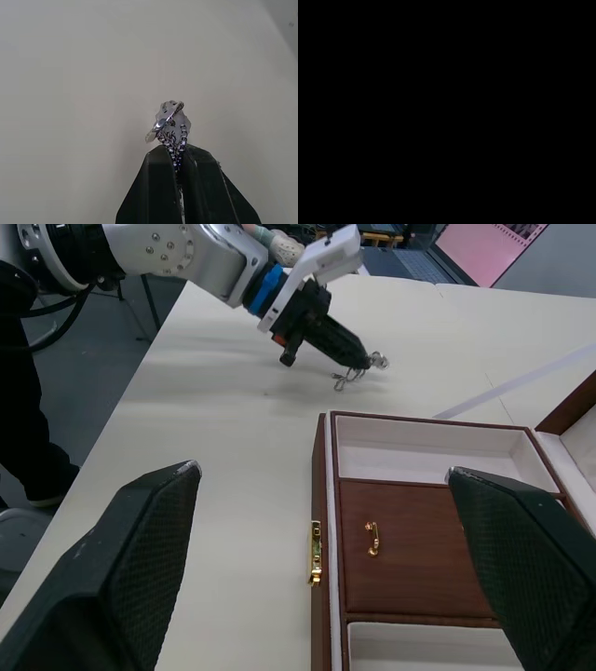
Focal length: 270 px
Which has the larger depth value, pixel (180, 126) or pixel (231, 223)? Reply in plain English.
My answer is pixel (180, 126).
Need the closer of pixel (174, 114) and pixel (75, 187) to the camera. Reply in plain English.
Pixel (174, 114) is nearer.
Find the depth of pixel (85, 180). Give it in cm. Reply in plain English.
It's roughly 12.6 cm from the lens.
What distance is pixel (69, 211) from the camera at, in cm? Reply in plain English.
Pixel (69, 211) sits about 11.7 cm away.
